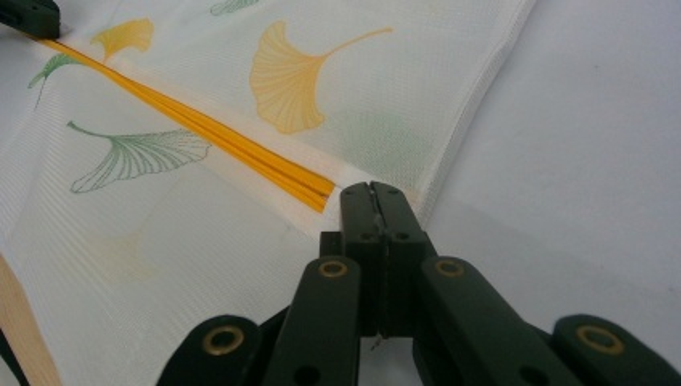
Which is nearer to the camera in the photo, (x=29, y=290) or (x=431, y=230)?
(x=431, y=230)

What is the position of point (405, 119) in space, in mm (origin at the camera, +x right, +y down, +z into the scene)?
(23, -25, 121)

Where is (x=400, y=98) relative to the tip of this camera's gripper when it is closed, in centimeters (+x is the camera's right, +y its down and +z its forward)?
(1.3, -4.0, 1.2)

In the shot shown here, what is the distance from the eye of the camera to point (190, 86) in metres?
0.17

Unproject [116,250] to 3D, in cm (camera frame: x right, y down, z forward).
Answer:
(-8.4, 2.2, 13.1)

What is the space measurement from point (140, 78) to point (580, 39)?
20.2 cm

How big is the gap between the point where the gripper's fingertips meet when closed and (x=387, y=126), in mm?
31

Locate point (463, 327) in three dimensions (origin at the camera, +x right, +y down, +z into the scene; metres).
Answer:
(0.018, 0.020, 0.051)

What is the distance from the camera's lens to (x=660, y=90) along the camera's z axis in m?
0.10

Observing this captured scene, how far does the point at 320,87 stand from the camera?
0.14 meters

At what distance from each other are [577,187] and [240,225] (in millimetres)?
102

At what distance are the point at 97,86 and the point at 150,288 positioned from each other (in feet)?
0.47

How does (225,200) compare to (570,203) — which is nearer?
(570,203)

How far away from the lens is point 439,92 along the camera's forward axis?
12.5 centimetres

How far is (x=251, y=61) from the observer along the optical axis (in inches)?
6.33

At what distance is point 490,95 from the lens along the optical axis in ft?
0.39

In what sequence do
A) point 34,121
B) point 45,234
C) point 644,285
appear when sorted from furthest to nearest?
point 34,121 → point 45,234 → point 644,285

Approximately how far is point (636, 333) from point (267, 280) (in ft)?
0.31

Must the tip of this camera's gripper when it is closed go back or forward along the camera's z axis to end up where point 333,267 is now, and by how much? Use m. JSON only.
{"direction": "back", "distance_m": 0.046}

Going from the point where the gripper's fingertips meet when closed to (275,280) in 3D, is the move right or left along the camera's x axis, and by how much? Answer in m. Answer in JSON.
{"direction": "left", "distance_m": 0.028}

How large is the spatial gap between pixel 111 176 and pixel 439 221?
0.467 ft

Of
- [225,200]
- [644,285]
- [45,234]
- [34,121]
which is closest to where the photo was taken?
[644,285]

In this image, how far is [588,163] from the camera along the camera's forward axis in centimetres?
10.0

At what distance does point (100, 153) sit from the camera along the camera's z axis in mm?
166

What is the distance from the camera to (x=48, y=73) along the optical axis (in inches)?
8.60

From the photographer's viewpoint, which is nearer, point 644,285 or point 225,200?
point 644,285
